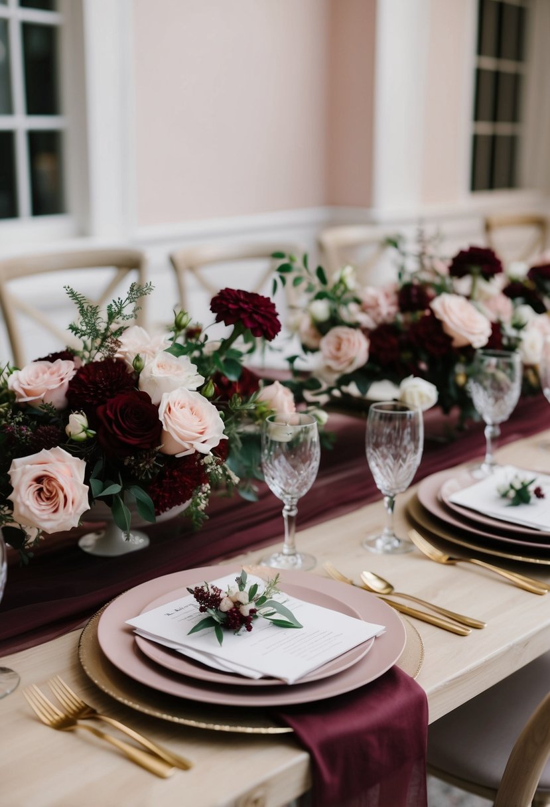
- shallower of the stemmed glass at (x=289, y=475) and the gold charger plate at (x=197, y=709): the gold charger plate
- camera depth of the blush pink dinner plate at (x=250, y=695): 130 cm
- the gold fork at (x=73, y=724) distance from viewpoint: 129 cm
